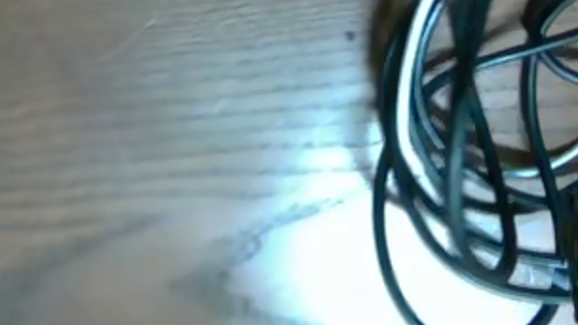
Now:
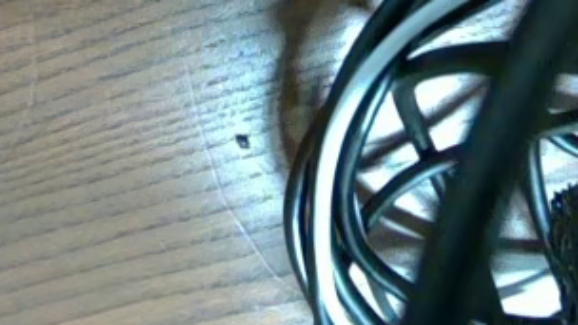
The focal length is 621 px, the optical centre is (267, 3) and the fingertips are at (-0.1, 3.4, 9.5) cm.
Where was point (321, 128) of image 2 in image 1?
[406, 18]
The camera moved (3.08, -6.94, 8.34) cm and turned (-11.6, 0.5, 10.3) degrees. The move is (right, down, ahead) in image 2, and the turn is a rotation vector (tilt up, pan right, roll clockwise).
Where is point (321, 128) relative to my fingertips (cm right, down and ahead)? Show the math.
In image 1: (406, 18)
Lens distortion: small
Without the rotation = (406, 18) rotated by (11.6, -0.5, -10.3) degrees = (392, -133)
Shift in y = -133 - 128 = -261 px
Pixels from centre = -133 - 3 = -136 px
Depth = (focal length * move down - pixels from centre * move ahead) / shift = (621 * (-6.94) - (-136) * 8.34) / (-261) = (-4309.74 - (-1134.24)) / (-261) = -3175.5 / (-261) = 12.2 cm
Right of the camera = (x - centre x) * depth / focal length = (321 - 267) * 12.2 / 621 = 1.1 cm
Down from the camera = (y - centre y) * depth / focal length = (128 - 3) * 12.2 / 621 = 2.5 cm
From the fingertips = (right, down, depth) - fingertips = (1.1, 2.5, 12.2) - (-0.1, 3.4, 9.5) = (1.2, -0.9, 2.7) cm
Between the fingers? no
